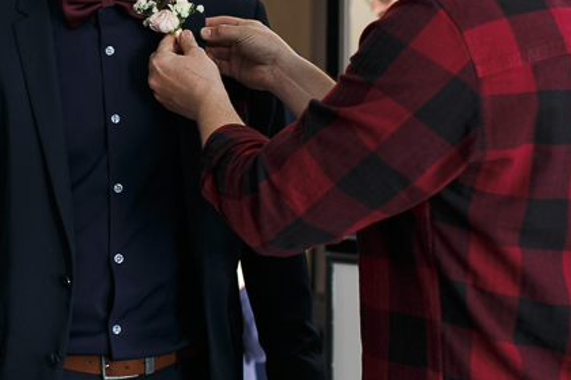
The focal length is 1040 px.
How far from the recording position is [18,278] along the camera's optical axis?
1.33 metres

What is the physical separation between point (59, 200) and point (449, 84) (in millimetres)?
529

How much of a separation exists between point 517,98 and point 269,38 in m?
0.43

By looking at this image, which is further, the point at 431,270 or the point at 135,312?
the point at 135,312

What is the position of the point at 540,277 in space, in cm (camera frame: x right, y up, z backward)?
(26, -9, -112)

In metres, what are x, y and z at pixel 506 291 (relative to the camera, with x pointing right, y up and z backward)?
(0.23, -0.10, -1.12)

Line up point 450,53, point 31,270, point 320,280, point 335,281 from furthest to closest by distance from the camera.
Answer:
point 320,280, point 335,281, point 31,270, point 450,53

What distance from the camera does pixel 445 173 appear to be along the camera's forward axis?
1095mm

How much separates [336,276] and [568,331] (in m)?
1.23

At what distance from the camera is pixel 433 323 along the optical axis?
1164 millimetres

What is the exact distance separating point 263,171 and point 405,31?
21 cm

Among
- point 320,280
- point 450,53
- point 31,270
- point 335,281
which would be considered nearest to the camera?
point 450,53

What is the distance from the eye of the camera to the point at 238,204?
1159 millimetres

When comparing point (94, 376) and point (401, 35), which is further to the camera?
point (94, 376)

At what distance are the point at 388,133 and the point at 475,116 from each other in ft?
0.29

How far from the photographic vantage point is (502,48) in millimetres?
1074

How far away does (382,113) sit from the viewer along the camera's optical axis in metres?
1.07

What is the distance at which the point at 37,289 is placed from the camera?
1.33m

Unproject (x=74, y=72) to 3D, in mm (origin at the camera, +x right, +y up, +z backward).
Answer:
(-289, 161, -1406)

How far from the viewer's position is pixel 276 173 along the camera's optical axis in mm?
1120

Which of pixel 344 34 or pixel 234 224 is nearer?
pixel 234 224

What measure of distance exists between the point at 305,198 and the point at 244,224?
9 centimetres

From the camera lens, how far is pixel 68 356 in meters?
1.36
